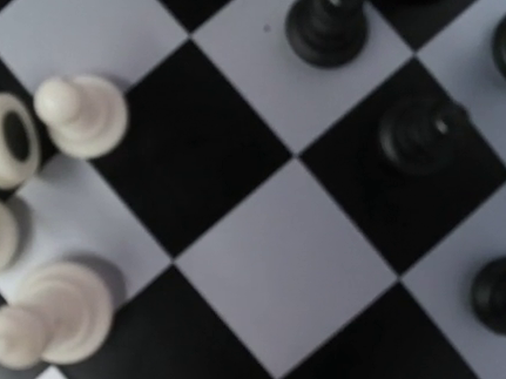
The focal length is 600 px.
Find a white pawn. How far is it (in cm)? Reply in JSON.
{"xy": [56, 319], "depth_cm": 10.0}
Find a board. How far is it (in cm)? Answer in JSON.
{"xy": [297, 343], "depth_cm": 11.7}
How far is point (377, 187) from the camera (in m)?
0.114
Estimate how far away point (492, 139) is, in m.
0.112
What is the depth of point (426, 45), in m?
0.112
